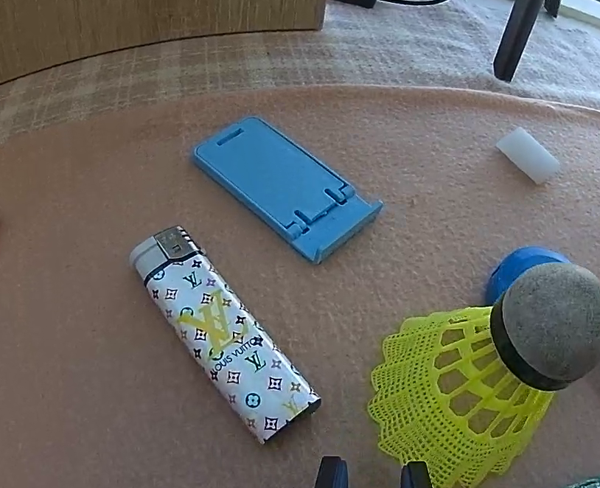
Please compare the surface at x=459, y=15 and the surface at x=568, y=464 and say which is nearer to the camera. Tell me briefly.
The surface at x=568, y=464 is closer.
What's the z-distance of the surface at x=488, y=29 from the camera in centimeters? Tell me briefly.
Approximately 32.9 centimeters.
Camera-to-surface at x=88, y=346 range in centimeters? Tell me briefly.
It's 15.3 centimeters away.
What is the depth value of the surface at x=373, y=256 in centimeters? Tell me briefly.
Roughly 18.2 centimeters from the viewpoint.
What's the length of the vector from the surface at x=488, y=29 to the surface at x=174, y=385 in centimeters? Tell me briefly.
Estimated: 35.2 centimeters.
